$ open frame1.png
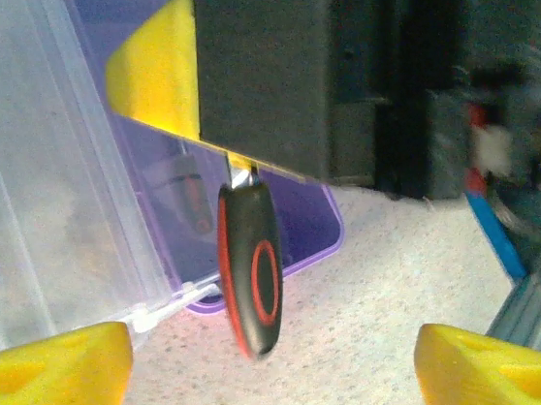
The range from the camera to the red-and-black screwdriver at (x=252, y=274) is 12.0 cm.
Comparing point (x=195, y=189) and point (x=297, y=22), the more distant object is point (x=195, y=189).
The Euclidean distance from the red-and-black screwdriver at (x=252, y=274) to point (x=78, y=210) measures 20.6 cm.
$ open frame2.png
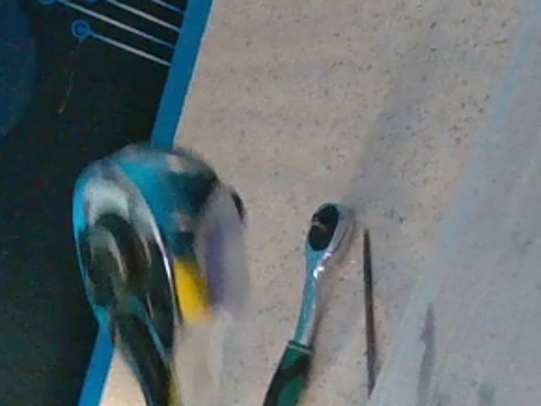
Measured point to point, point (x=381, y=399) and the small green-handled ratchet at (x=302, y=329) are 7.6 cm apart.
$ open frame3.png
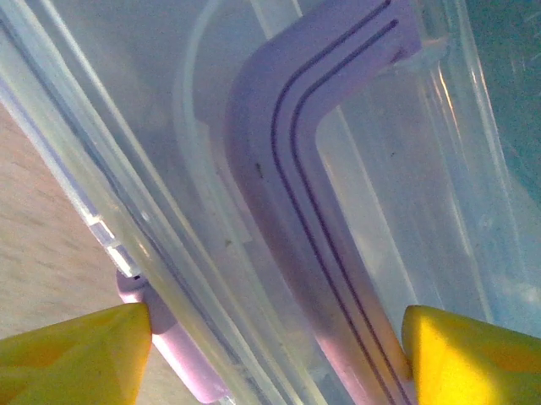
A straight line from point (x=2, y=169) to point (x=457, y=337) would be 17.3 cm long.
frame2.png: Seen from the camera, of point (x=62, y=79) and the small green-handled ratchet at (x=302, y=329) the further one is point (x=62, y=79).
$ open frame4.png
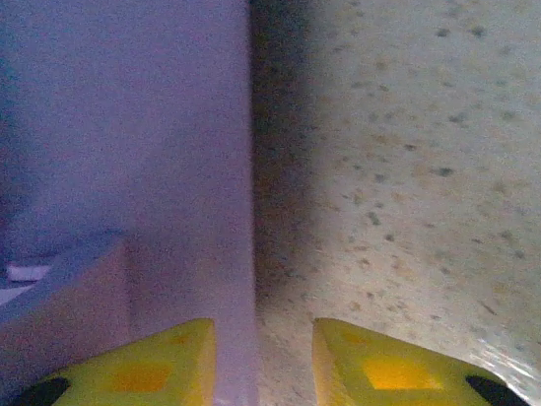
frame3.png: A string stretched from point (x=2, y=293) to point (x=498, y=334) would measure 18.1 cm.
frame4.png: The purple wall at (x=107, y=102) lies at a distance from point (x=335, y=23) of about 7.0 cm.
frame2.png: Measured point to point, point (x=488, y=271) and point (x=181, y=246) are 28.3 cm apart.
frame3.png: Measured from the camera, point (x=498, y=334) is 7.1 cm away.
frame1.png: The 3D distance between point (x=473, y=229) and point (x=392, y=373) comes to 28.1 cm.
